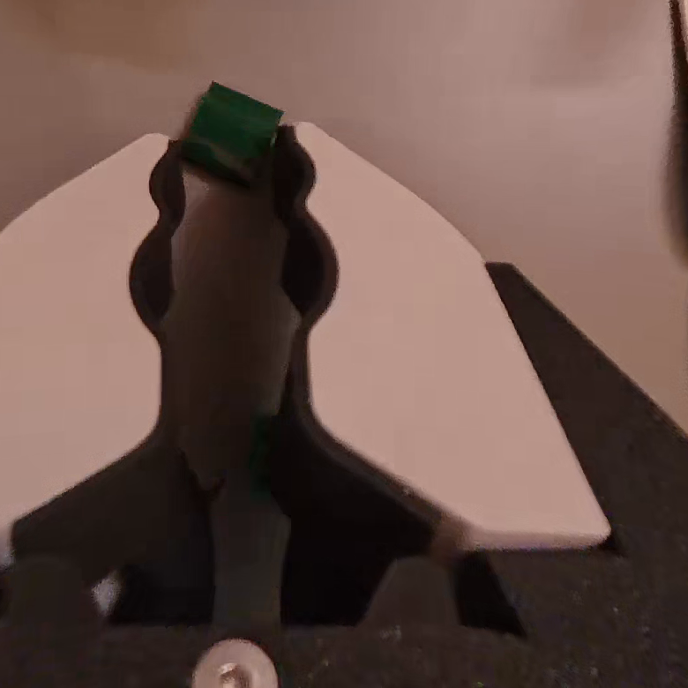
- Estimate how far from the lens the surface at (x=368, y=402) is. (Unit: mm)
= 79
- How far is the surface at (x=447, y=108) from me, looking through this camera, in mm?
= 148
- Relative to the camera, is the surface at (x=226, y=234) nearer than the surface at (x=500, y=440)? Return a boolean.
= false
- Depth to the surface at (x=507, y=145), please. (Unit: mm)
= 151
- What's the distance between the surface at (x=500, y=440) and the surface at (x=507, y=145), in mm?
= 92
